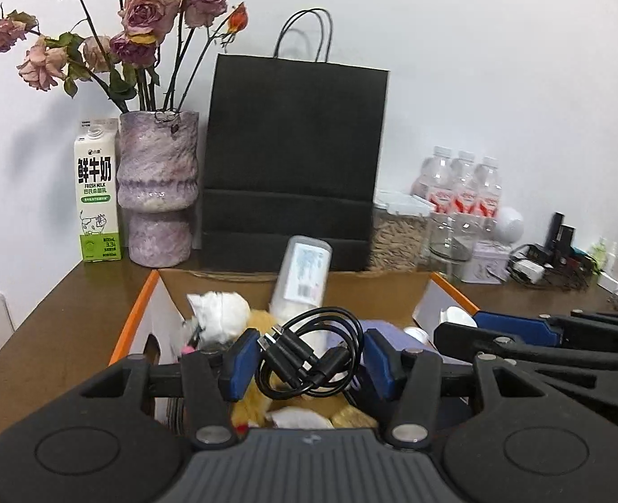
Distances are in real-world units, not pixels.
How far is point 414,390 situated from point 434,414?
0.011 m

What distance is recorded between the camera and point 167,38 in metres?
0.447

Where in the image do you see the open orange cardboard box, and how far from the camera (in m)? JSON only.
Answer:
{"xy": [136, 311], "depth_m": 0.251}

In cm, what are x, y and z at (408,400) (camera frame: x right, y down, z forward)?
(2.4, 3.6, 7.2)

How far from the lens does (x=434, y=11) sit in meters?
0.496

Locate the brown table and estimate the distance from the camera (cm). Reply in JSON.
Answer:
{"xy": [45, 311], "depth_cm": 33.4}

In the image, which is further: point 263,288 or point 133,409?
point 263,288

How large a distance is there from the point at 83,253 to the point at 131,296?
0.161 metres

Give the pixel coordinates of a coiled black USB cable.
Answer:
[311, 353]

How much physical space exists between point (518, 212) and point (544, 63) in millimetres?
379

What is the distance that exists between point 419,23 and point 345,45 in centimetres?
16.1

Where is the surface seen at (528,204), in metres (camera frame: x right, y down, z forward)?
(0.527, -0.115, 0.676)

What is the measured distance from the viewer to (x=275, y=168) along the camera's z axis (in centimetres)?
47.1

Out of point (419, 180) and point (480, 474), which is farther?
point (419, 180)

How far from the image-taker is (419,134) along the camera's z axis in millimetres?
588

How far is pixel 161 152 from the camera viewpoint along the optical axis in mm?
425

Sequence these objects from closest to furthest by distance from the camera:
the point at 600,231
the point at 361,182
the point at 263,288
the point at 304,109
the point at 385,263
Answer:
the point at 263,288 → the point at 304,109 → the point at 361,182 → the point at 385,263 → the point at 600,231

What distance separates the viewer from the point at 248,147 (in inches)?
17.92

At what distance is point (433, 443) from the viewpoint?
0.056m

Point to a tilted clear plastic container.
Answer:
[302, 271]

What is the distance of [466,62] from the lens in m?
0.540
